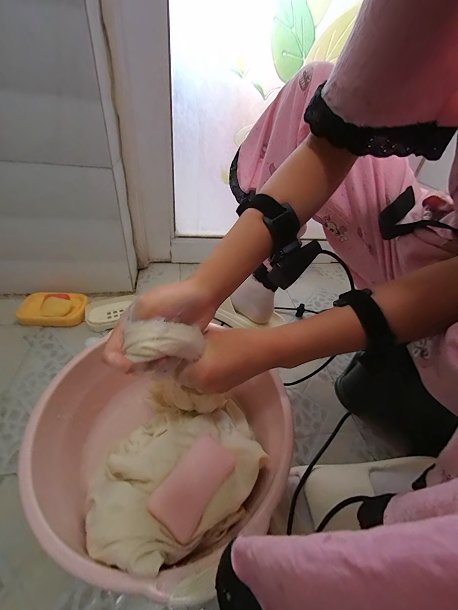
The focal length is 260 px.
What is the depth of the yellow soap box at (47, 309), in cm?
59.0
